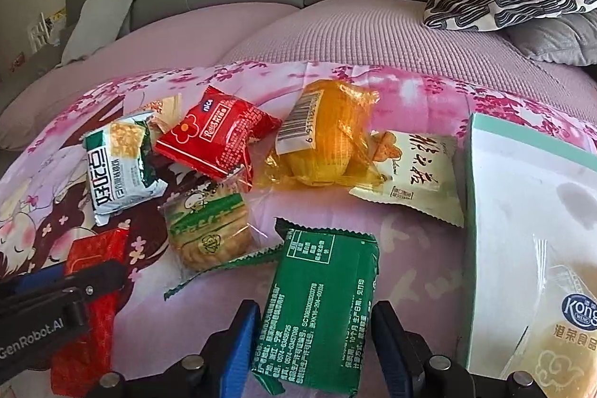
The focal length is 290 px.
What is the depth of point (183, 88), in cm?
29.5
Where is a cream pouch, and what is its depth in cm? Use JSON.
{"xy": [417, 180], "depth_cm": 15.9}
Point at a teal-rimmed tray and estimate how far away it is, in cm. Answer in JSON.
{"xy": [475, 237], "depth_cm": 11.7}
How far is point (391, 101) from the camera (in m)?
0.236
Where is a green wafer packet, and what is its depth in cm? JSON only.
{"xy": [322, 309], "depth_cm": 10.9}
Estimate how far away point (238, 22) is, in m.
0.559
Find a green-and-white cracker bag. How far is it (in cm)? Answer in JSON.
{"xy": [125, 166], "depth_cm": 17.2}
